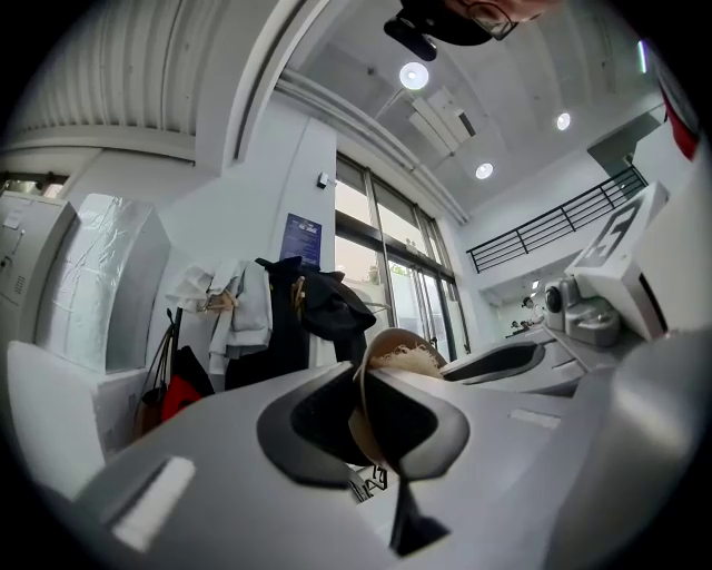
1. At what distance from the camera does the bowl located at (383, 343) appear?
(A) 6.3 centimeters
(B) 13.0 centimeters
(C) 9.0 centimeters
B
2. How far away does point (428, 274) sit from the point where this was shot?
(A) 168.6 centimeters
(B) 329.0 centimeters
B
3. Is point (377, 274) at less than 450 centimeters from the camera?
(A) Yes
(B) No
A
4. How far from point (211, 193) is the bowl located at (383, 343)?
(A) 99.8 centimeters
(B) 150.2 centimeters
B
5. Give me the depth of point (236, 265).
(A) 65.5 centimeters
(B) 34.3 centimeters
A
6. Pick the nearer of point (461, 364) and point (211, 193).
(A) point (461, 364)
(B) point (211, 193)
A
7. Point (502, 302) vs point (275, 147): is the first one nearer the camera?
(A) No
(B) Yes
A
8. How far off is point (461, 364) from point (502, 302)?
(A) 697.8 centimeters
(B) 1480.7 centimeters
A
